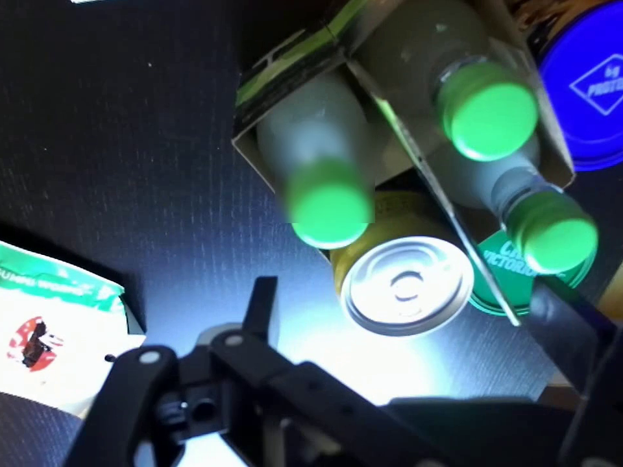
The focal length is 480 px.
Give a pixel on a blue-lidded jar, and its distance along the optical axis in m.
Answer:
[616,84], 0.229 m

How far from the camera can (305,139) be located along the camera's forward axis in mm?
177

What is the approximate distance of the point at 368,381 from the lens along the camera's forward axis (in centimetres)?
44.1

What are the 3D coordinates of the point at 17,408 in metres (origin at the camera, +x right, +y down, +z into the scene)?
(-0.257, 0.153, 0.419)

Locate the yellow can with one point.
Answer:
(403,275)

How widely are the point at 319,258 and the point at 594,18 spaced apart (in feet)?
0.734

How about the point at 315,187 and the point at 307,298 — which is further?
the point at 307,298

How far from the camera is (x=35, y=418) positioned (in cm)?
42.9

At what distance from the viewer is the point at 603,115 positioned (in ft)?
0.779

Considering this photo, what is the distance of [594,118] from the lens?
0.238 metres

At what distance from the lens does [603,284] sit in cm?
39.8

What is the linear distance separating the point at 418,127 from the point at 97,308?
0.941 feet

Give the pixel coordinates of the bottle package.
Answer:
(398, 126)

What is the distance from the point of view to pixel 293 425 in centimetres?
8.9

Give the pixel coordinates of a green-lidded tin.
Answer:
(499, 278)

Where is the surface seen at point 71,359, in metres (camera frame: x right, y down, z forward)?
(-0.192, 0.101, 0.383)

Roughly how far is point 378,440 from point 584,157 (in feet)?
0.761

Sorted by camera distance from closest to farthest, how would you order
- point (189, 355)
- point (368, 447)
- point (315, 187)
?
point (368, 447) < point (189, 355) < point (315, 187)

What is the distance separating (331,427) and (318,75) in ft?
0.437

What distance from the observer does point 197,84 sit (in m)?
0.284

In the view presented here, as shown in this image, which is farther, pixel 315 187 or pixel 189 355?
pixel 315 187
